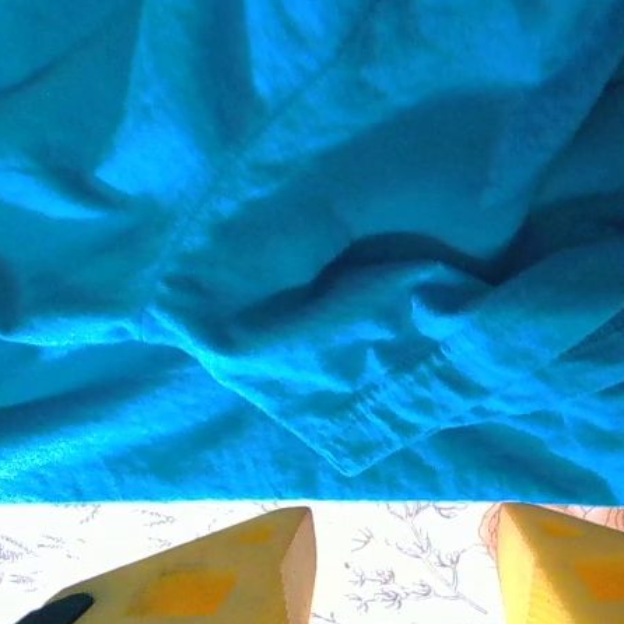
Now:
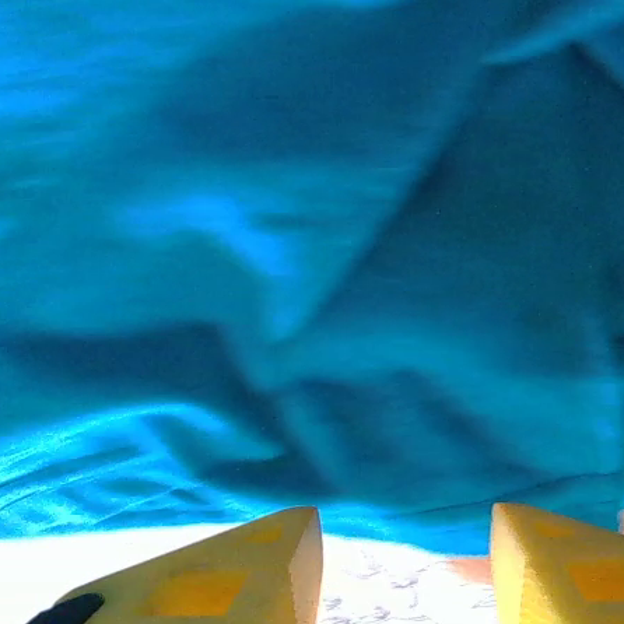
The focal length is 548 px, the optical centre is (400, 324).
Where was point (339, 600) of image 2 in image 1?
[395, 574]
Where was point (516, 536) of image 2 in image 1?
on the gripper
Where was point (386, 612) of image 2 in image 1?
[433, 587]
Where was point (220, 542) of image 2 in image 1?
on the gripper
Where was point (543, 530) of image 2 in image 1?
on the gripper
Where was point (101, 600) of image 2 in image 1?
on the gripper
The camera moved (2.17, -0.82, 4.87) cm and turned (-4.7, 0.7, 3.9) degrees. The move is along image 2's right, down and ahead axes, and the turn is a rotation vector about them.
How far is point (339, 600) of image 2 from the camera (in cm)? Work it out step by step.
Match in image 1: (395, 574)
Lens distortion: small
Without the rotation = (395, 574) rotated by (4.7, -0.7, -3.9) degrees = (404, 522)
Shift in y = 522 - 600 = -78 px
Pixels from centre = 522 - 324 = 198 px
Depth = (focal length * move down - pixels from centre * move ahead) / shift = (548 * (-0.82) - 198 * 4.87) / (-78) = (-449.36 - 964.26) / (-78) = -1413.62 / (-78) = 18.1 cm
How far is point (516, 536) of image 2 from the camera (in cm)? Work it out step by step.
Match in image 1: it moves with the camera, so can't triangulate
Depth ~ 7.8 cm
